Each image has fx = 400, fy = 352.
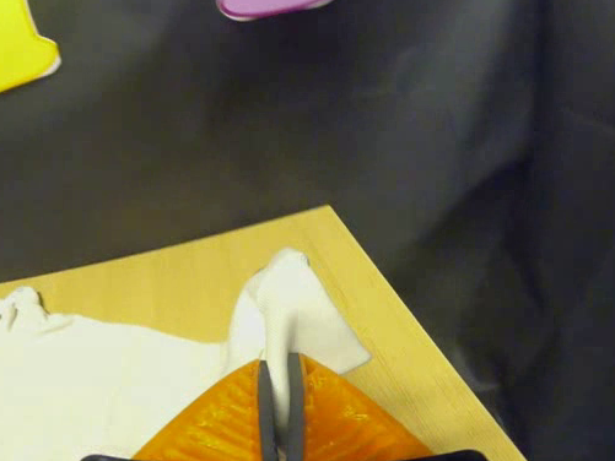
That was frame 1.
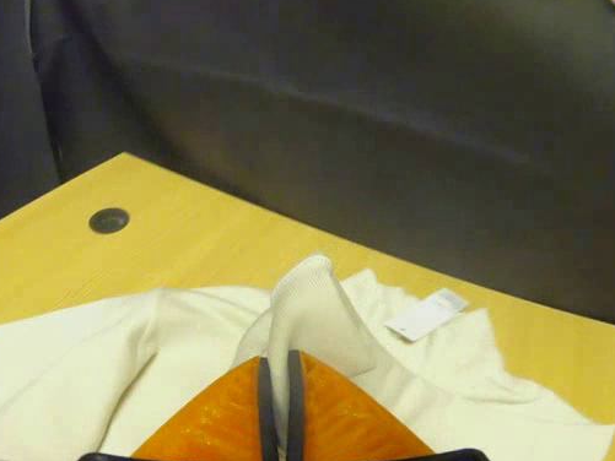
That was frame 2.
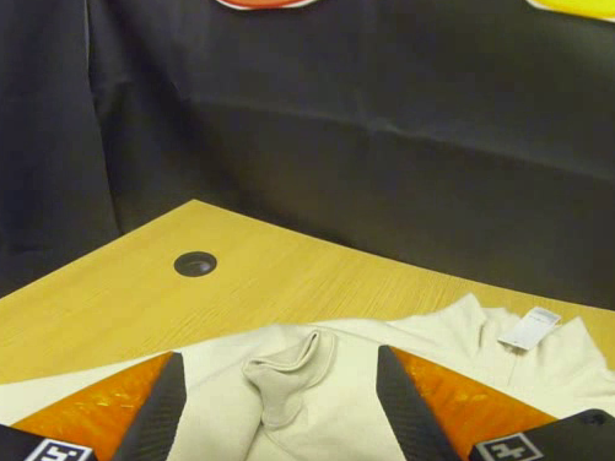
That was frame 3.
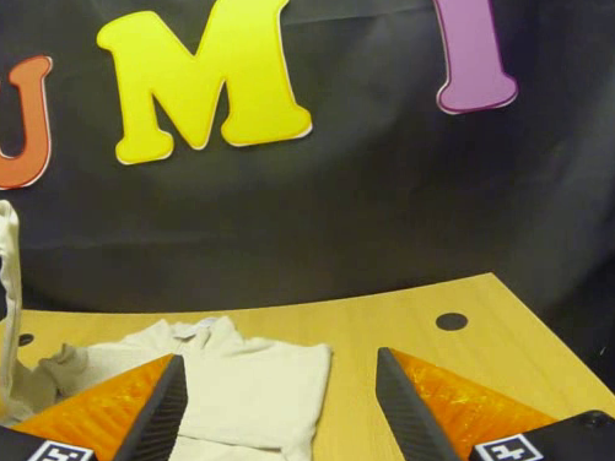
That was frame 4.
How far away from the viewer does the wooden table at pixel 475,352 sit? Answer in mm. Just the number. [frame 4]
532
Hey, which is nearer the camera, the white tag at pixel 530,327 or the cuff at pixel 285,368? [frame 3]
cuff
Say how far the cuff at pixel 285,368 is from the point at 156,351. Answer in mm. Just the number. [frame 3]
139
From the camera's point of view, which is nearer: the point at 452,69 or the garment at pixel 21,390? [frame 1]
garment at pixel 21,390
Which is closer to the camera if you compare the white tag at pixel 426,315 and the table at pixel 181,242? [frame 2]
white tag
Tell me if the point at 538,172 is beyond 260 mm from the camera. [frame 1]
Yes
